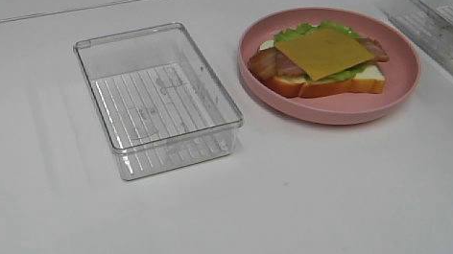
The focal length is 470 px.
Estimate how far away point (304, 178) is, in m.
0.476
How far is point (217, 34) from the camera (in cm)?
64.4
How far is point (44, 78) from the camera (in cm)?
58.1
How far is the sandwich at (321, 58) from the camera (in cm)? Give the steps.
Real size ≈ 16.5 cm
Edges: (247, 63), (387, 54)
Size in the image = √((387 − 247)² + (63 − 54)²) = 140 px
Distance from the camera = focal length × real size ÷ size in the image = 470 × 16.5 ÷ 140 = 55.4 cm
